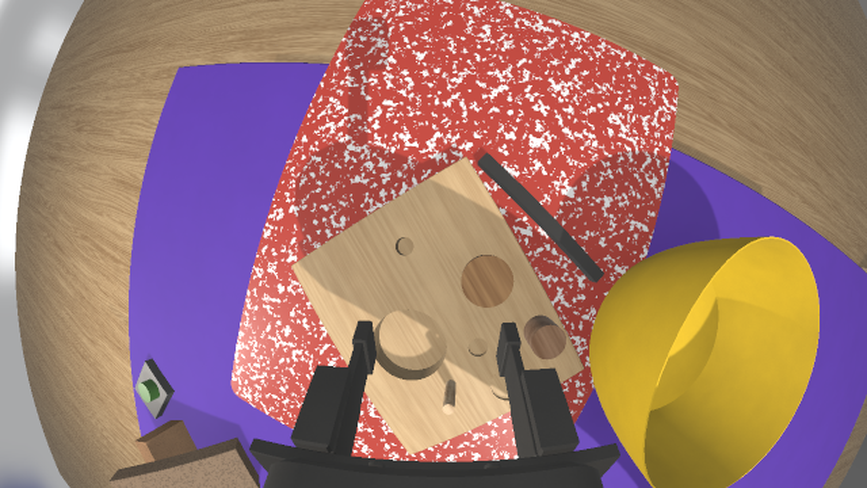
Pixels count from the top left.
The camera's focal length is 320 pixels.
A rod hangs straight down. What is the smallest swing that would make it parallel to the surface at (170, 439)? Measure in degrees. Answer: 0°.
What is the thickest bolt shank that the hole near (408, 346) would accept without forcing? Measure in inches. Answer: 2.1in.
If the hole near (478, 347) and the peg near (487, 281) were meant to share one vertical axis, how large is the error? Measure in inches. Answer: 1.8in.
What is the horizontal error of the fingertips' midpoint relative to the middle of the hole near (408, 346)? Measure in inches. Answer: 1.3in.
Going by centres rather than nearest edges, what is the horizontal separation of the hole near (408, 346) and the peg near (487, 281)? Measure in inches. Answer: 2.7in.
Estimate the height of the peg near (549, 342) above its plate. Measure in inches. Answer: 1.1in.
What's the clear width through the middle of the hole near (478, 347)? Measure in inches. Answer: 0.5in.
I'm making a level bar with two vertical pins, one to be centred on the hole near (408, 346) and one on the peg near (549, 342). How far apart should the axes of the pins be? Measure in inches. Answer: 3.5in.
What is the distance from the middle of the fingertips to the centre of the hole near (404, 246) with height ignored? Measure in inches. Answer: 2.1in.
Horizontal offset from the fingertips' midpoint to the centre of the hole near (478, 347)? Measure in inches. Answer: 1.3in.
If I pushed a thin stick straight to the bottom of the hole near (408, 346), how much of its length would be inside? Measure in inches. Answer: 0.8in.
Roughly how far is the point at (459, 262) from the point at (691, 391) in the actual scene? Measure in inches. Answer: 10.1in.
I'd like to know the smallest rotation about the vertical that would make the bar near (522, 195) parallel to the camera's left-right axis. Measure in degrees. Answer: 45°.
